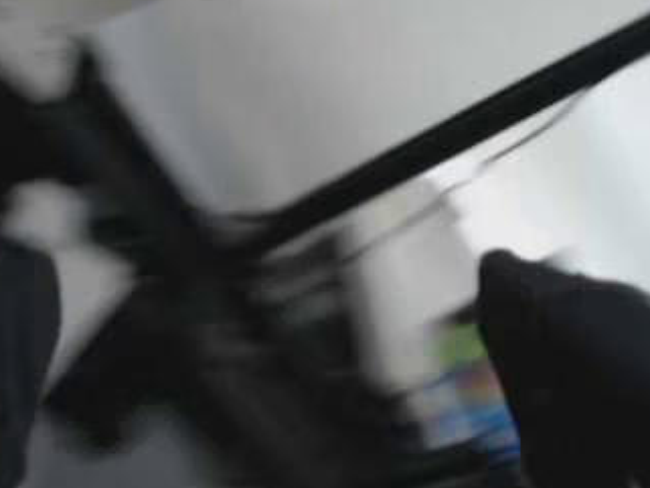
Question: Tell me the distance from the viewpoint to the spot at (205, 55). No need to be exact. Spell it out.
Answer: Eighty-eight centimetres.

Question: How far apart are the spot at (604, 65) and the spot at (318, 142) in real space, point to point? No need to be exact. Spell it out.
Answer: Twenty centimetres.

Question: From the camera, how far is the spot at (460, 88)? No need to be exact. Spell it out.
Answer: Eighty-six centimetres.

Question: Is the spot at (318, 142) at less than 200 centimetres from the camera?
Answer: Yes.

